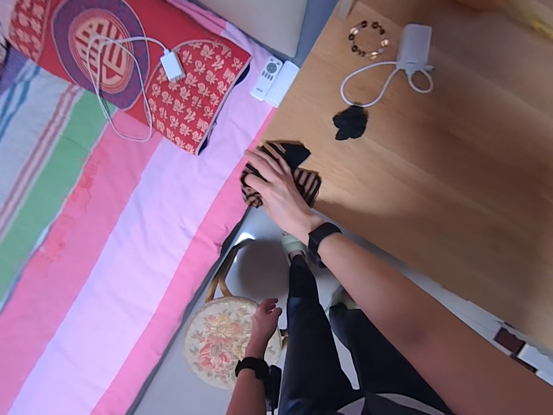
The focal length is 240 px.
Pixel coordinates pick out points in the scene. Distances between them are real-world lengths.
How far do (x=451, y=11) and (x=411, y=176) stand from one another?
0.954ft

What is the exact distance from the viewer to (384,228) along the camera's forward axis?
44.9 cm

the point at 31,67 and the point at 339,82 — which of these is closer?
the point at 339,82

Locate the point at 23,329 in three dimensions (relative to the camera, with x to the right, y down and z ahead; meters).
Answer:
(-0.904, 0.436, 0.862)

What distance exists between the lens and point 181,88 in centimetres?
68.3

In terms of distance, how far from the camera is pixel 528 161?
433mm

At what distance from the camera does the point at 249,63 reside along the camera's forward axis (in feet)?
2.34

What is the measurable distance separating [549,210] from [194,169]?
2.705ft

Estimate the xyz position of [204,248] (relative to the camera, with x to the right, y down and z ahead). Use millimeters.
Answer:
(-236, 135, 787)

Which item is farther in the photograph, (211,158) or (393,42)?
(211,158)

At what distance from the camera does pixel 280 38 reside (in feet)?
2.05

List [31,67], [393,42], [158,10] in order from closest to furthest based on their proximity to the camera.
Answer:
1. [393,42]
2. [158,10]
3. [31,67]

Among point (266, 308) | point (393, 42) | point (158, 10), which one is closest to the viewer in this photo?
point (393, 42)

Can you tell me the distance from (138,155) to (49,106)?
35.5 centimetres

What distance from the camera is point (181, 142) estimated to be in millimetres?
726

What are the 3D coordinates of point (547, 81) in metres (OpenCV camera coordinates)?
(0.479, -0.222, 0.425)

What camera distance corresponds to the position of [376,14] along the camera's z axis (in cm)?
42.2

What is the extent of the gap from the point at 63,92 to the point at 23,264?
0.59 m

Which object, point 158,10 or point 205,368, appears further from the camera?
point 205,368

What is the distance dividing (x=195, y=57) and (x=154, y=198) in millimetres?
432

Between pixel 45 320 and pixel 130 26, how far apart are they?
40.57 inches

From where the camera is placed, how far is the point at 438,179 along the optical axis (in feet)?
1.43

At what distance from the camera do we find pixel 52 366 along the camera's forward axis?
859 millimetres
